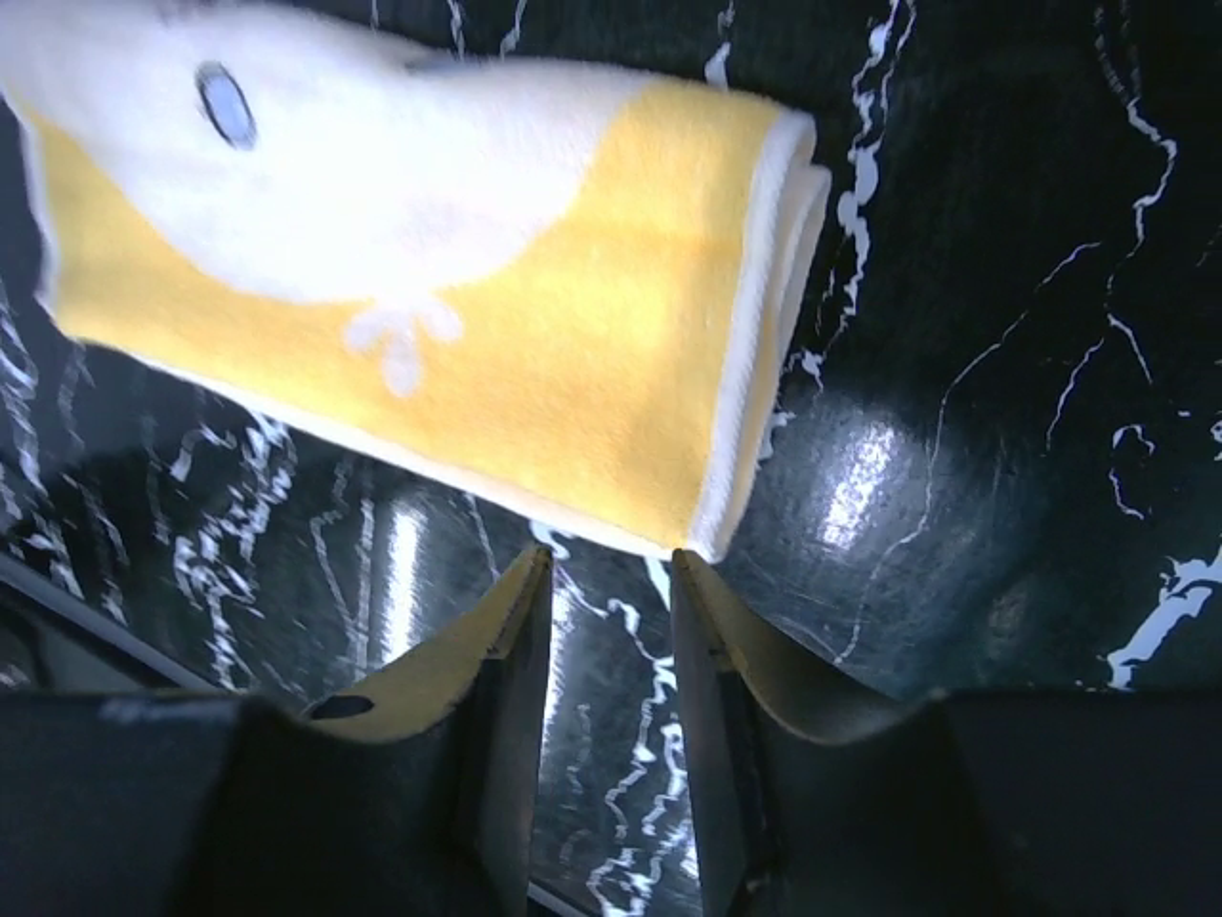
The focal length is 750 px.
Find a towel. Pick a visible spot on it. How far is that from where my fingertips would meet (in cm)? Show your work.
Where the fingertips would meet: at (609, 564), depth ≈ 14.9 cm
Towel: at (510, 277), depth ≈ 18.8 cm
Forward = object depth - fingertip depth = 18.8 - 14.9 = 3.9 cm
Right of the fingertips ≈ -2.5 cm
Down from the fingertips ≈ -6.7 cm
Total distance = sqrt(forward^2 + right^2 + down^2) = sqrt(3.9^2 + (-2.5)^2 + (-6.7)^2) = 8.1 cm
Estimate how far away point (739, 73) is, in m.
0.17
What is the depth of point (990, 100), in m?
0.15
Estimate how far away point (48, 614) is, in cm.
42.8
